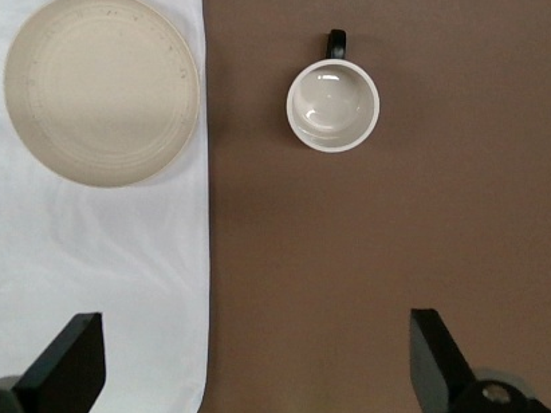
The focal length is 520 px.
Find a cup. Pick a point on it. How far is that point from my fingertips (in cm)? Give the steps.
Where the fingertips would meet: at (257, 319), depth ≈ 16.4 cm
Cup: at (334, 101), depth ≈ 61.6 cm
Forward = object depth - fingertip depth = 61.6 - 16.4 = 45.2 cm
Right of the fingertips ≈ 6.2 cm
Down from the fingertips ≈ -9.5 cm
Distance = sqrt(forward^2 + right^2 + down^2) = sqrt(45.2^2 + 6.2^2 + (-9.5)^2) = 46.6 cm
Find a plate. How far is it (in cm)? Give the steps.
Position in the image: (102, 78)
Edges: (4, 88), (199, 88)
Apparent size = 199 - 4 = 195 px
Real size ≈ 22.2 cm
Depth = focal length * real size / apparent size = 520 * 22.2 / 195 = 59.2 cm
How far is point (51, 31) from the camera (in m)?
0.592
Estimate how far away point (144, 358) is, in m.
0.672
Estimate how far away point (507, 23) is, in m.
0.599
